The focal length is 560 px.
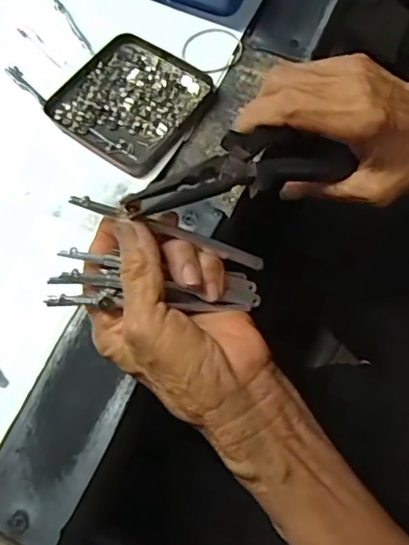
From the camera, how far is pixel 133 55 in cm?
42.4

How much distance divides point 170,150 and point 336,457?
0.741 feet

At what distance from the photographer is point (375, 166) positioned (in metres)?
0.301

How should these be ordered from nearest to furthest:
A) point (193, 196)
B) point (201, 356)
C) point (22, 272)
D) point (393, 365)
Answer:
point (201, 356) → point (193, 196) → point (22, 272) → point (393, 365)

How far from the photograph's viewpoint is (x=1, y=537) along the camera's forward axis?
32.2cm

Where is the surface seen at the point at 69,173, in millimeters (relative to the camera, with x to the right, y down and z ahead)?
(-97, -72, 397)

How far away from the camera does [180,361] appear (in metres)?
0.252

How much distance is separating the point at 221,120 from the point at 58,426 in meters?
0.231

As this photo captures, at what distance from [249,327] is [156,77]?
230 mm

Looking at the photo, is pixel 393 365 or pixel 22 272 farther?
pixel 393 365

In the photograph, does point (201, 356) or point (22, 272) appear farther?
point (22, 272)

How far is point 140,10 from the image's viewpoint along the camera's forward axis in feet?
1.465

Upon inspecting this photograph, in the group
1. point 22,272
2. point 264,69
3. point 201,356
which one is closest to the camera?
point 201,356

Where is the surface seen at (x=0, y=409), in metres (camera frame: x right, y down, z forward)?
(-0.117, 0.077, 0.338)

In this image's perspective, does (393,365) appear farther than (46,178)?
Yes

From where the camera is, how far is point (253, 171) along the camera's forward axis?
0.952ft

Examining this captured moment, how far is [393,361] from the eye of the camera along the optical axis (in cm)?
57.6

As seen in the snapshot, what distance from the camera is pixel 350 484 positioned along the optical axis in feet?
0.904

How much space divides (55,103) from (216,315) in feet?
0.762

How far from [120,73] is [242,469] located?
29.8 centimetres

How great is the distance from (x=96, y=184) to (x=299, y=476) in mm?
230

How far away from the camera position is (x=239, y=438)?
0.846ft

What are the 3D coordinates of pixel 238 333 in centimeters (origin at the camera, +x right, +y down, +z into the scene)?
(1.6, 2.8, 27.3)
